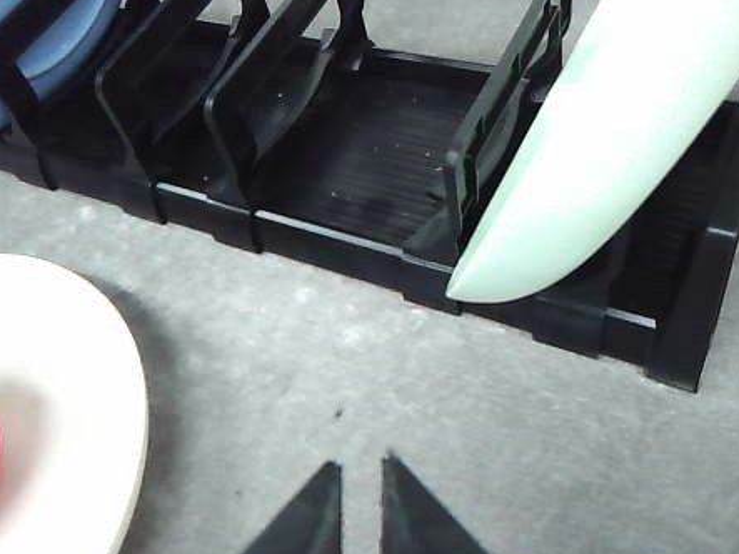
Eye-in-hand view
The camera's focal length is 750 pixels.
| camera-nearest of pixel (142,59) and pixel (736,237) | pixel (736,237) |
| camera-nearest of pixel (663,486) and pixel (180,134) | pixel (663,486) |
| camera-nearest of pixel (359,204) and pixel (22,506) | pixel (22,506) |
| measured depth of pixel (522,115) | 30 centimeters |
